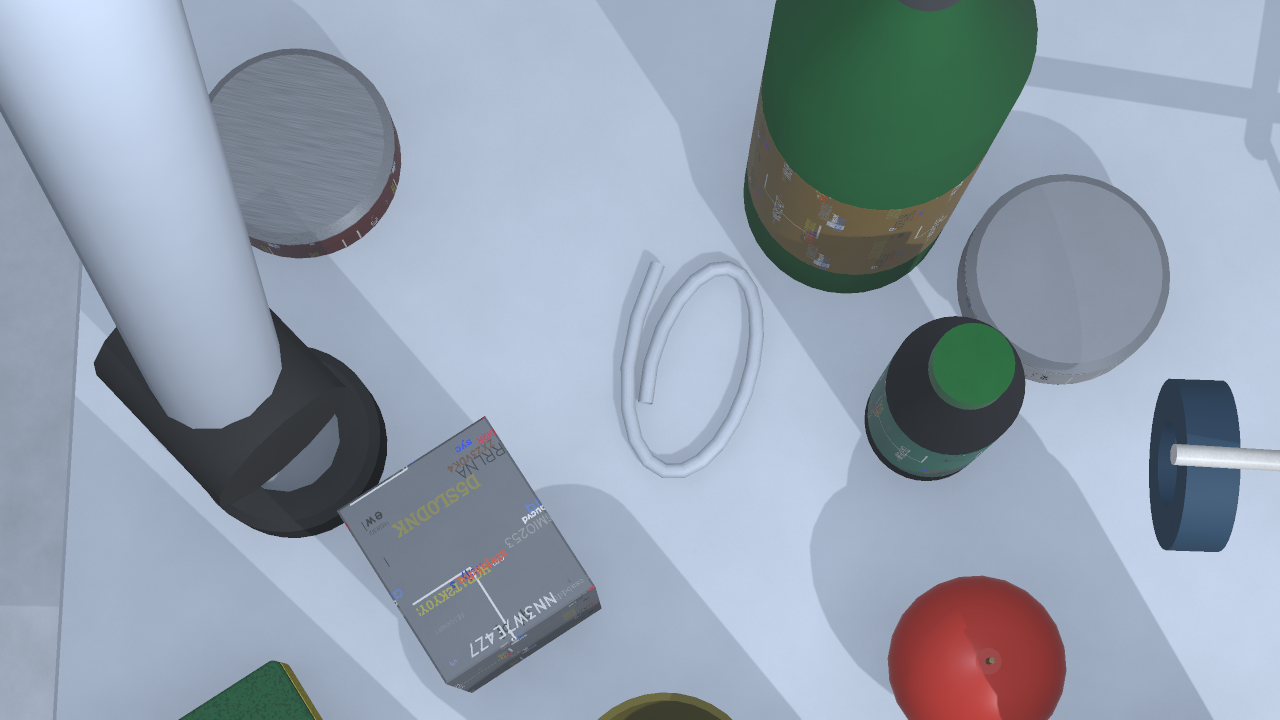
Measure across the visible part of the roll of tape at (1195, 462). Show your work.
True span ≈ 6.2 cm
Endpoints: (1195, 380), (1195, 550)
Span in pixels = 550 - 380 = 170 px
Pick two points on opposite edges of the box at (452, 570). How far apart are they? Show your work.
True span ≈ 6.4 cm
Endpoints: (397, 606), (545, 511)
Span in pixels = sqrt((545 - 397)^2 + (606 - 511)^2) = 176 px
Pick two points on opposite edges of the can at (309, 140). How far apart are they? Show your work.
True span ≈ 8.7 cm
Endpoints: (284, 49), (341, 249)
Span in pixels = sqrt((341 - 284)^2 + (249 - 49)^2) = 208 px
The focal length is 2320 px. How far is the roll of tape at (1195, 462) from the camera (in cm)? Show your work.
Distance = focal length * true span / span in pixels = 2320 * 6.2 / 170 = 84.6 cm
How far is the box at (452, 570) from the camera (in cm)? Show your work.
Distance = focal length * true span / span in pixels = 2320 * 6.4 / 176 = 84.4 cm
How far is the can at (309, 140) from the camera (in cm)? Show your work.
Distance = focal length * true span / span in pixels = 2320 * 8.7 / 208 = 97.0 cm
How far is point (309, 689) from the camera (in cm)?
96.4
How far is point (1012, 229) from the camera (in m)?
0.96
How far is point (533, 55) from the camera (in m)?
1.01
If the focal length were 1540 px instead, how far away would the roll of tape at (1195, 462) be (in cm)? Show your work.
Distance = focal length * true span / span in pixels = 1540 * 6.2 / 170 = 56.2 cm
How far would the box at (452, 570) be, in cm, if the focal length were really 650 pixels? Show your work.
Distance = focal length * true span / span in pixels = 650 * 6.4 / 176 = 23.6 cm
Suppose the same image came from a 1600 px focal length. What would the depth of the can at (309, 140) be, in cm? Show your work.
Distance = focal length * true span / span in pixels = 1600 * 8.7 / 208 = 66.9 cm
